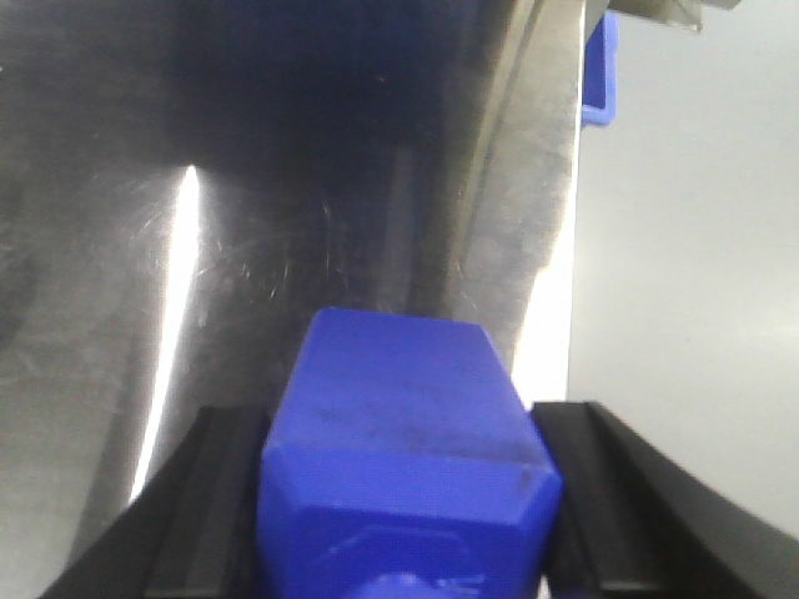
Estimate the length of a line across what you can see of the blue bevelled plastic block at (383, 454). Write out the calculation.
True span ≈ 3.9 cm
Opposite edges: (264, 454), (547, 454)
Span in pixels = 547 - 264 = 283 px
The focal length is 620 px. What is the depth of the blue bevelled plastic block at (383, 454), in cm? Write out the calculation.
Depth = focal length × true span / span in pixels = 620 × 3.9 / 283 = 8.5 cm
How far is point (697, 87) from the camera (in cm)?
125.1
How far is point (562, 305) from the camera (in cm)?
35.5
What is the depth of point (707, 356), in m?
1.13
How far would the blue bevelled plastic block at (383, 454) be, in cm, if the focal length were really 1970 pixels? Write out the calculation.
Depth = focal length × true span / span in pixels = 1970 × 3.9 / 283 = 27.1 cm
